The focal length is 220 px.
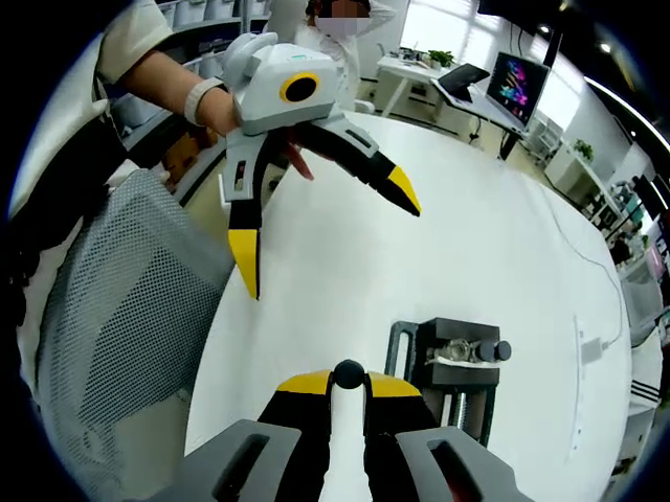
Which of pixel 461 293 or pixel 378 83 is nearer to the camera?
pixel 461 293

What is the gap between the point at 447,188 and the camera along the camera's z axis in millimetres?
343

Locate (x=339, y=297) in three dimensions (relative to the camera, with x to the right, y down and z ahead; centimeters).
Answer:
(-0.5, 3.3, 22.7)

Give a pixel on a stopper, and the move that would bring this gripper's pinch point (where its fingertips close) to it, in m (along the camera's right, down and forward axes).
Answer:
[348,370], offset (-0.002, -0.002, -0.010)

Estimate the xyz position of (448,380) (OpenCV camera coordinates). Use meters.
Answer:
(0.086, 0.095, 0.152)

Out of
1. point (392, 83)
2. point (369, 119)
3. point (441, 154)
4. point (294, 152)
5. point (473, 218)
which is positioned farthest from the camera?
point (392, 83)

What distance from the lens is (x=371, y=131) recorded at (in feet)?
1.383

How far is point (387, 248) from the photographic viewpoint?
26.4 centimetres

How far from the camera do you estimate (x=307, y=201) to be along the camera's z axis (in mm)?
293

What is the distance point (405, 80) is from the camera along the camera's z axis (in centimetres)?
131.5

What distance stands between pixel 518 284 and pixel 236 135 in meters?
0.391

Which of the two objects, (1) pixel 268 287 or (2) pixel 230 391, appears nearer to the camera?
(2) pixel 230 391

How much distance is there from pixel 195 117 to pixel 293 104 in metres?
0.114

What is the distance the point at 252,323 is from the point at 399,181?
194 millimetres

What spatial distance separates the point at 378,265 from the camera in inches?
9.88

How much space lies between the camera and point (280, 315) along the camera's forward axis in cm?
21.2

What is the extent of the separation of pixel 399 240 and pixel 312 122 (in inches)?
6.81

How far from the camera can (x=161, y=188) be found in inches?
5.79
